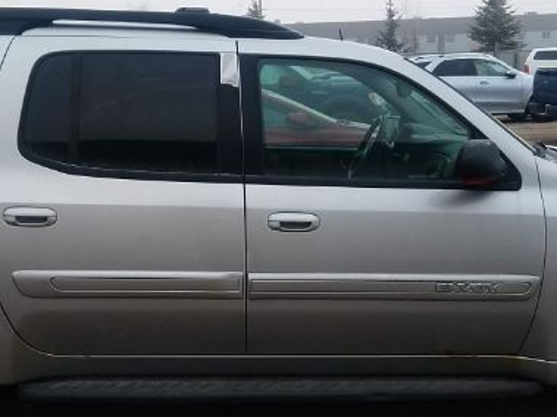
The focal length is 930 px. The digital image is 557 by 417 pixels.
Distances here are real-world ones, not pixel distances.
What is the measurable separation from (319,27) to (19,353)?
65.7 metres

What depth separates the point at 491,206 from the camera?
401cm

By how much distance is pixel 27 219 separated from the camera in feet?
12.6

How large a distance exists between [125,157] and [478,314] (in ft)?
5.43

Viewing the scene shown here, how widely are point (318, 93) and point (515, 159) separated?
35.3 inches

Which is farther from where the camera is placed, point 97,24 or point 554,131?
point 554,131

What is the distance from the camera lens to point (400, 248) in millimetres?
3969

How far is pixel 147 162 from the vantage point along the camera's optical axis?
3970mm

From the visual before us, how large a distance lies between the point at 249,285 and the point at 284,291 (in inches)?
6.0

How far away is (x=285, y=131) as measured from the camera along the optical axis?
407cm

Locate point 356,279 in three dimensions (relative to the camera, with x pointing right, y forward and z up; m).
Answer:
(0.33, 3.96, -0.30)

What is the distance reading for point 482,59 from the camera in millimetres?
22658

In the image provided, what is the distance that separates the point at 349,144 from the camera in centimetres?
408

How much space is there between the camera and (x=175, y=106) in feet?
13.3

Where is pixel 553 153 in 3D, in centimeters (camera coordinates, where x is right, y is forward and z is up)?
(134, 466, 27)

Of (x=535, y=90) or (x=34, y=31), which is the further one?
(x=535, y=90)

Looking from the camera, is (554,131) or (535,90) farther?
(554,131)

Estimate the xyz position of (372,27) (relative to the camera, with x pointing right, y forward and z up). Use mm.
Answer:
(6714, 68507, 12966)

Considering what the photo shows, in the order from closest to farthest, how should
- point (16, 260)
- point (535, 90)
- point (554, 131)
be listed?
point (16, 260) < point (535, 90) < point (554, 131)

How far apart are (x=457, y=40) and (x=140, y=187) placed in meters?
76.8

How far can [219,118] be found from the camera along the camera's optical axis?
4.04 meters

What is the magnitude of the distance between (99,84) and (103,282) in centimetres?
85

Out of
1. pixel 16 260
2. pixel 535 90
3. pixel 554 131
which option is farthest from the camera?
pixel 554 131
